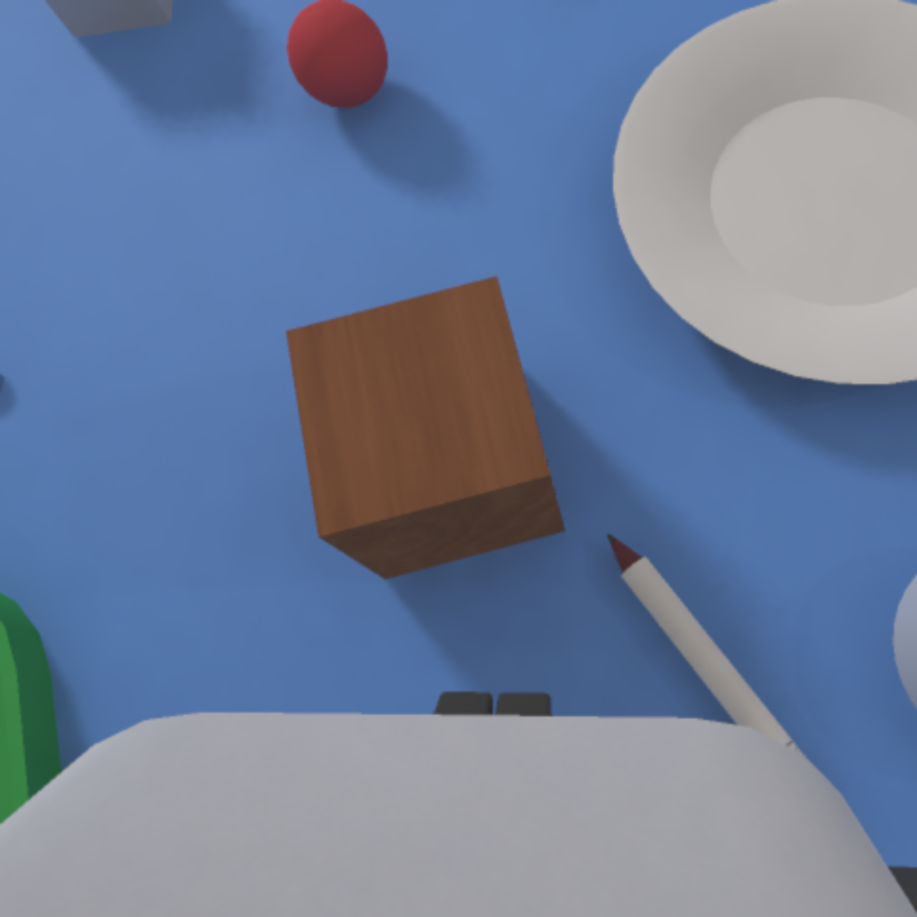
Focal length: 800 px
Which way is the ball, left or right of the gripper jaws?
Left!
Please state the horizontal and vertical adjustment that aligns the gripper's axis with the block at (x=421, y=432).
Move 0.021 metres left and 0.043 metres up.
What vertical correction in the tool frame aligns the tool tip with the plate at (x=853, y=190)?
A correction of 0.113 metres up.
With respect to the TCP, which is closer, the spot at pixel (x=319, y=140) or the pen?
The pen is the nearer one.
